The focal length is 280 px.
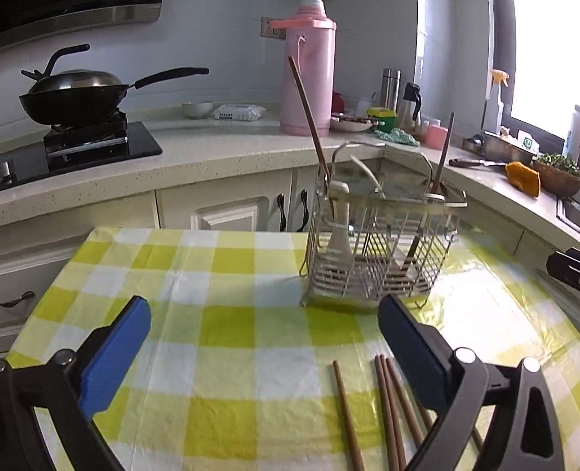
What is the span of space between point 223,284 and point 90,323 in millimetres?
169

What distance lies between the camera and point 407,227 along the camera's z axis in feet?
0.801

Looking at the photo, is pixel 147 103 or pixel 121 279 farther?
pixel 147 103

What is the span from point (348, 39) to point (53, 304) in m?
1.242

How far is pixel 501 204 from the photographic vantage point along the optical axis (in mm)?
460

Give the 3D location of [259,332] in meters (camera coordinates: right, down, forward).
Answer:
(-0.029, 0.100, 0.271)

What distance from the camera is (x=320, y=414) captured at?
0.198m

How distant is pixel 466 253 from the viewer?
439mm

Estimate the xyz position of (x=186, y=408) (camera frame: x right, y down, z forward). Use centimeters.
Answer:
(-8.2, 14.6, 18.6)

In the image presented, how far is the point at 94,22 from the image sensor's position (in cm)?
48.9

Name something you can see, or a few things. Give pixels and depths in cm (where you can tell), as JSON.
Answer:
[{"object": "stove", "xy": [86, 143], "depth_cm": 47.3}, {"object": "wire utensil basket", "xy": [378, 258]}, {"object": "yellow-checked tablecloth", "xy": [221, 330], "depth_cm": 26.8}, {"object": "pink thermos", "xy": [308, 74], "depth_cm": 57.4}]

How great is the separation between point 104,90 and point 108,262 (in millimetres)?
394

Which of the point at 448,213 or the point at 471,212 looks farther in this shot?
the point at 471,212

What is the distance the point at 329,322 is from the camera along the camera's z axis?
11.48 inches

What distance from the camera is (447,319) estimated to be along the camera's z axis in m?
0.300

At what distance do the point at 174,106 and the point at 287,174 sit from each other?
588 millimetres

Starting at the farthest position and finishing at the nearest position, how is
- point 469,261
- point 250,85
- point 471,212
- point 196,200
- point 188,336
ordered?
point 250,85 → point 471,212 → point 196,200 → point 469,261 → point 188,336

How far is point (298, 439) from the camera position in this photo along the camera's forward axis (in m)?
0.177
